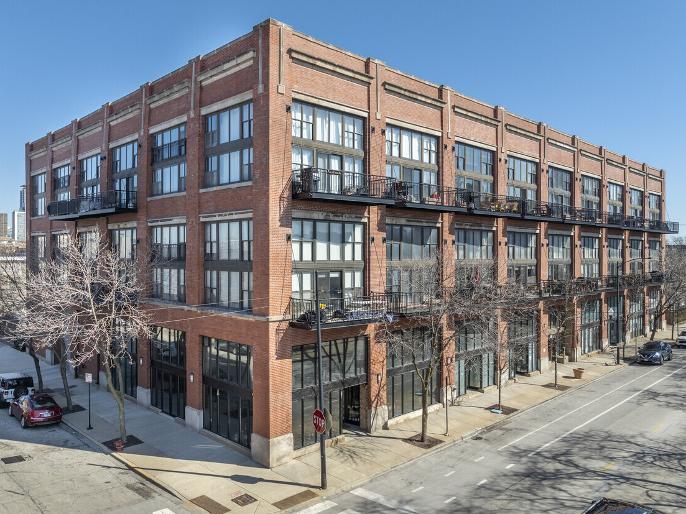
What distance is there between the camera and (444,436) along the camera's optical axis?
72.4 ft

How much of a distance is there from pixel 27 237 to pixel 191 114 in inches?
1019

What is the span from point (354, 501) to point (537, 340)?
76.1 ft

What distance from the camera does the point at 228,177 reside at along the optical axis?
72.7ft

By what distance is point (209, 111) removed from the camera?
2302 centimetres

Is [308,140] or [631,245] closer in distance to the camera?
[308,140]

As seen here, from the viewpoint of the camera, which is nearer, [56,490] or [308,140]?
[56,490]

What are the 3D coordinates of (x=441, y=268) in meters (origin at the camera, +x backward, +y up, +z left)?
(-26.25, -0.64, -5.36)

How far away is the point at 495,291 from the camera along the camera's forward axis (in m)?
26.4

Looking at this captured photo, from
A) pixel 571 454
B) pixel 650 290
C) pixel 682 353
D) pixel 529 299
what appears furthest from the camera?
pixel 650 290

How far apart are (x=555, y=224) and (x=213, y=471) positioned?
30702 millimetres

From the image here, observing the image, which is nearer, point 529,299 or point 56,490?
point 56,490

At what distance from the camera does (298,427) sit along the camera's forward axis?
20.2m

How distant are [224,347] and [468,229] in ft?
54.0

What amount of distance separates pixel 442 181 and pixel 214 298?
563 inches

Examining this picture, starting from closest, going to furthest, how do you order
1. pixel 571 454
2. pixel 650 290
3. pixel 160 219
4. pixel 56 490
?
pixel 56 490, pixel 571 454, pixel 160 219, pixel 650 290

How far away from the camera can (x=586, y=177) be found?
42.5 m

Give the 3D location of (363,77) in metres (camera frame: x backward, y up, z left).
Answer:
(-22.93, 8.61, -0.97)

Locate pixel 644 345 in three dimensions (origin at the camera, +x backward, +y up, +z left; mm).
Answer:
(-40971, -7510, -25407)

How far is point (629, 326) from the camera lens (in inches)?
1870

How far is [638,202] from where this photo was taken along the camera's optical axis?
52.0m

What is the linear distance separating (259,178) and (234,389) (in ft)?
30.5

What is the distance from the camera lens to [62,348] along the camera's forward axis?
2614cm
